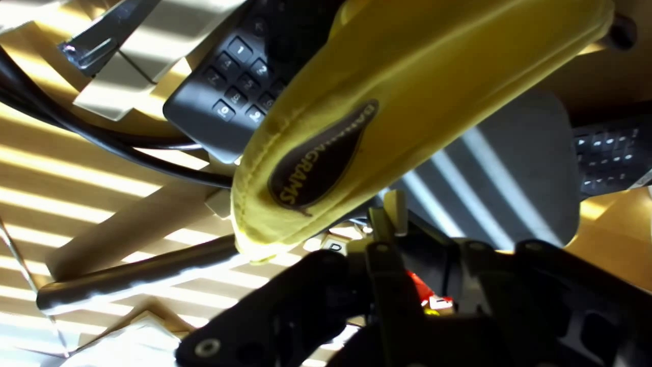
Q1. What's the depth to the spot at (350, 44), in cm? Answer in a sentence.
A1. The depth is 13.0 centimetres.

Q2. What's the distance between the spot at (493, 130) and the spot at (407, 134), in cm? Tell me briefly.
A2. Estimated: 6.7 centimetres.

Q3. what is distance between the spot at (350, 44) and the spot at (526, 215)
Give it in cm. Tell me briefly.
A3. About 13.9 centimetres.

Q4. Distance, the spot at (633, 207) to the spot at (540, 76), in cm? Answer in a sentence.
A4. It's about 21.1 centimetres.

